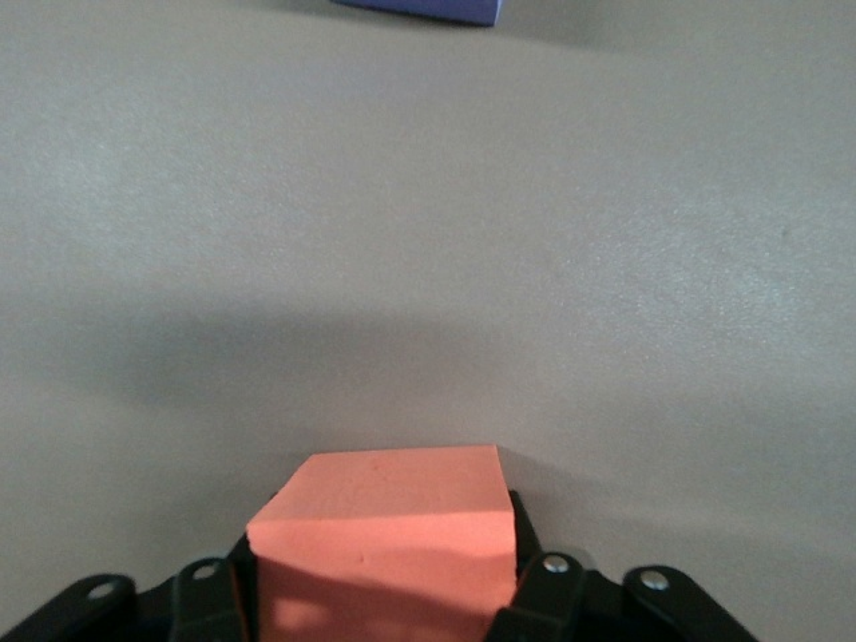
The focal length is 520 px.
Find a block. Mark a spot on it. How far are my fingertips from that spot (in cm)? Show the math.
Where the fingertips would meet: pixel (397, 511), depth ≈ 16.4 cm
Block: pixel (379, 545), depth ≈ 11.4 cm
Ahead = object depth − fingertip depth = 11.4 − 16.4 = -5.0 cm
Right of the fingertips ≈ -0.1 cm
Down from the fingertips ≈ -1.1 cm
Straight-line distance = √(ahead² + right² + down²) = √((-5.0)² + (-0.1)² + (-1.1)²) = 5.1 cm
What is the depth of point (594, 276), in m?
0.165
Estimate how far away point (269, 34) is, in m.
0.172
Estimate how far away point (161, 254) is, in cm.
17.8
